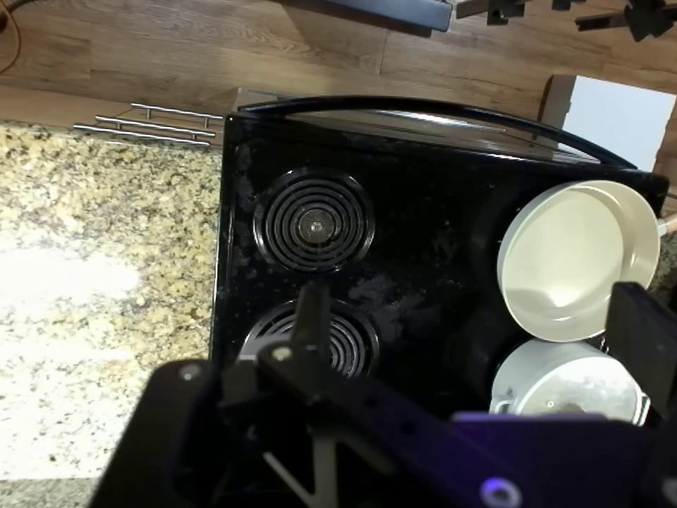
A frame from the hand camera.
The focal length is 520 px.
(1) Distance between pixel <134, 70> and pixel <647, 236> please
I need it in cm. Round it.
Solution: 145 centimeters
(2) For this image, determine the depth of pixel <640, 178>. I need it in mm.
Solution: 853 millimeters
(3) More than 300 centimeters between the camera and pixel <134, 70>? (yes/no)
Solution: no
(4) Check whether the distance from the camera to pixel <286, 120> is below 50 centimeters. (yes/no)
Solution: no
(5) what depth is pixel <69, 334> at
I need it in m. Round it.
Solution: 0.86 meters
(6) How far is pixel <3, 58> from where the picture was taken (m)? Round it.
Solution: 1.50 meters
